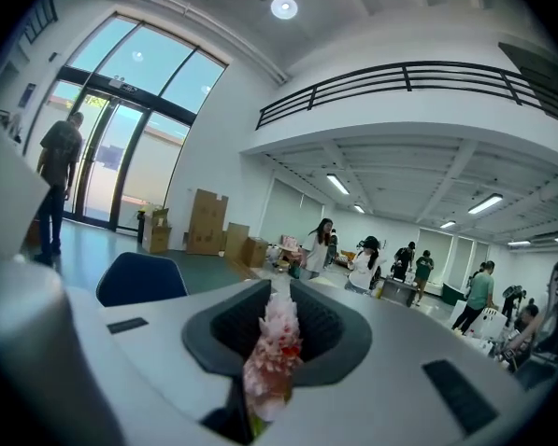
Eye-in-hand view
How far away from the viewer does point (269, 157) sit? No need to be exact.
Looks like 356 centimetres.

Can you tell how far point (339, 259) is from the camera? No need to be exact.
It's 572 centimetres away.

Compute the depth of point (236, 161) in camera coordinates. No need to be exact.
Around 302 centimetres.

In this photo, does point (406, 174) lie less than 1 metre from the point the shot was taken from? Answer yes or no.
no

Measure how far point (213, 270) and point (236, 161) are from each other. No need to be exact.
approx 236 centimetres

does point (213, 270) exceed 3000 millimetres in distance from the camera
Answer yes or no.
no

